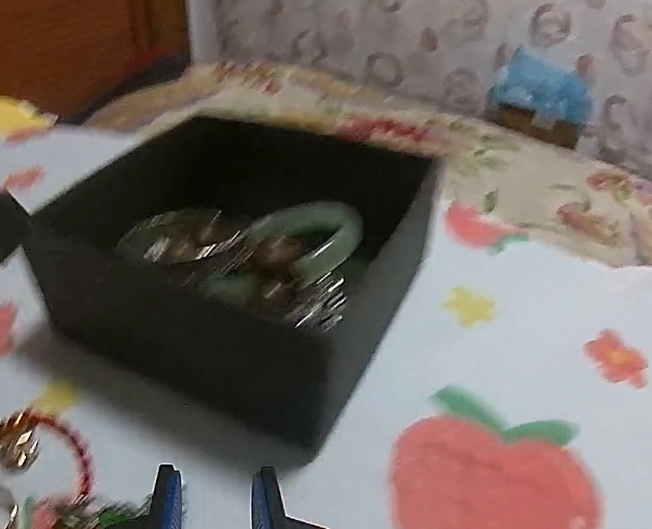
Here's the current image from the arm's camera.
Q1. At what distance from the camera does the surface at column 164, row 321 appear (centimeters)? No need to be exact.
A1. 15

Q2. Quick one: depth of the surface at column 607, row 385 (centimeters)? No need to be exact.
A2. 20

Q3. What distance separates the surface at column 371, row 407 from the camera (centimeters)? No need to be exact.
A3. 18

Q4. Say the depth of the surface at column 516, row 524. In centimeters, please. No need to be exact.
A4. 15

